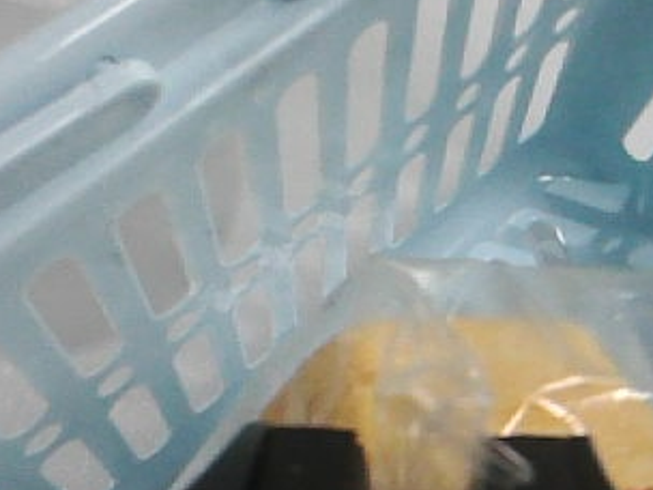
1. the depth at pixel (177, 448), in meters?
0.310
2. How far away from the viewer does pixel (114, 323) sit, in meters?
0.222
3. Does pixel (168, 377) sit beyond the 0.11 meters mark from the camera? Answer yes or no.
Yes.
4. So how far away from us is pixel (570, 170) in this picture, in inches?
14.3
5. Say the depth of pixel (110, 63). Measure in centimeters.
17.1
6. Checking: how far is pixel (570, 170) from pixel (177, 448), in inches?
6.4
